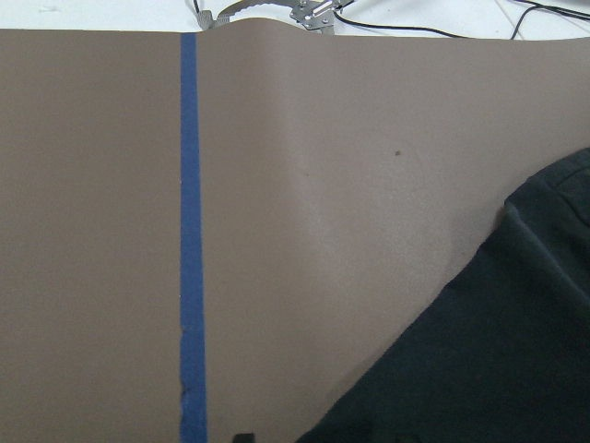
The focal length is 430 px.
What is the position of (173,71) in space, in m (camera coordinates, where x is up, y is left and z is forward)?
(0.097, 0.078, 0.273)

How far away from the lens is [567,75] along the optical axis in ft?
1.059

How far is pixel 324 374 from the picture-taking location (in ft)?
0.589

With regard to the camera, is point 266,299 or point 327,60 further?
point 327,60

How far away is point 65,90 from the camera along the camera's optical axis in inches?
9.96

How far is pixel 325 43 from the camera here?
0.308 m

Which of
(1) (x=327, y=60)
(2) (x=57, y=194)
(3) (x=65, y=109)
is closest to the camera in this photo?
(2) (x=57, y=194)

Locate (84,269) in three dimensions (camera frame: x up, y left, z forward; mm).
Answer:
(-21, 95, 193)

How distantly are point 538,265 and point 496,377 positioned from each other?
2.50 inches

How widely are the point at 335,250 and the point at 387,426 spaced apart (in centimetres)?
8.2

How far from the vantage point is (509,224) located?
0.750 ft

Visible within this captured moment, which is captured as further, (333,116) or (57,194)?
(333,116)

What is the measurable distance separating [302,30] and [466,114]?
0.426 ft

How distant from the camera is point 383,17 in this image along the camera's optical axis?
53.7 cm

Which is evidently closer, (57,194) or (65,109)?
(57,194)

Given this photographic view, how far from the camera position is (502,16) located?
0.575 m

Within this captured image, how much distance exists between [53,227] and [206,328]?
0.090 m

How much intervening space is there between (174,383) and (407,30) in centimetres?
50.3

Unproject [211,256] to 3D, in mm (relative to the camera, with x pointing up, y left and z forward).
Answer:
(-15, 40, 203)

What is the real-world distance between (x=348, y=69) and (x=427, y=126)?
68 mm

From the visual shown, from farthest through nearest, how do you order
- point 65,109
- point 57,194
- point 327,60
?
point 327,60 → point 65,109 → point 57,194

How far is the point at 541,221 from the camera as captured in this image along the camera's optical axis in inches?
9.21

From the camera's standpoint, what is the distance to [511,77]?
31.2cm
